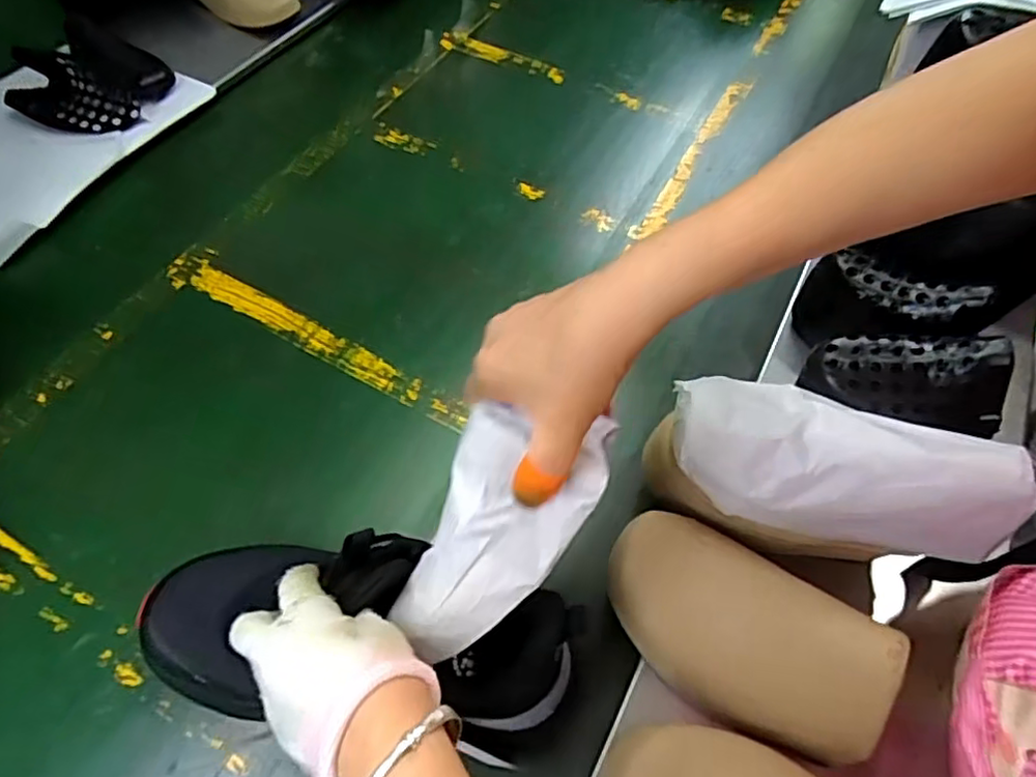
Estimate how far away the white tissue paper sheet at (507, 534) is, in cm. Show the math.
Edges: (527, 422), (429, 664)
Actual span ≈ 14.2 cm
Span in the image = √((527 - 429)² + (664 - 422)²) = 261 px
Focal length ≈ 640 px
Depth = focal length × actual span / span in the image = 640 × 14.2 / 261 = 34.8 cm
